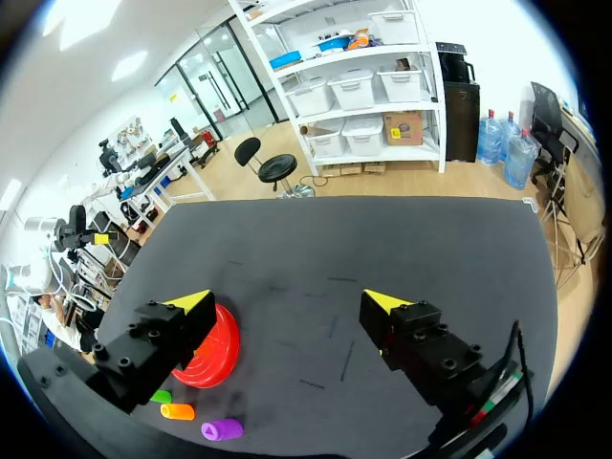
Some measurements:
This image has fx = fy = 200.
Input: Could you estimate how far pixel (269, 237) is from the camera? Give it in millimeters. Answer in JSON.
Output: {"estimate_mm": 416}
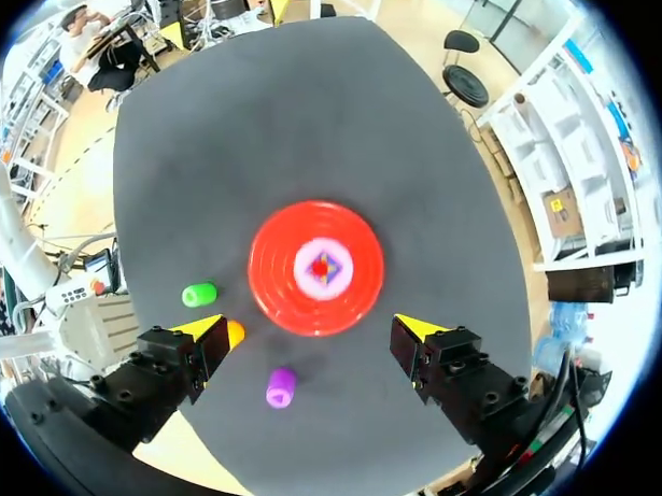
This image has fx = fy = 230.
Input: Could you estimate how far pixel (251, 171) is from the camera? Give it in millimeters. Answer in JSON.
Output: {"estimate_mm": 301}
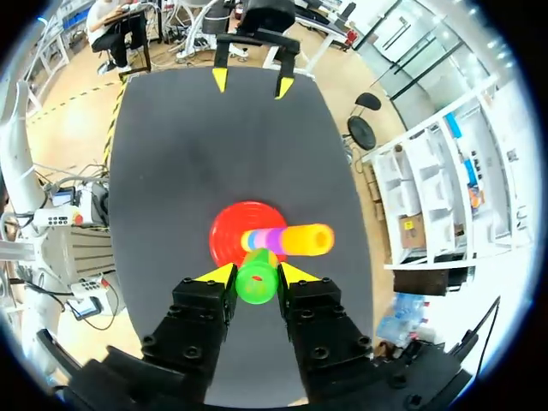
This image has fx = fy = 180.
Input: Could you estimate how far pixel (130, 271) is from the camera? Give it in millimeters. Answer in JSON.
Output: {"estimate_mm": 291}
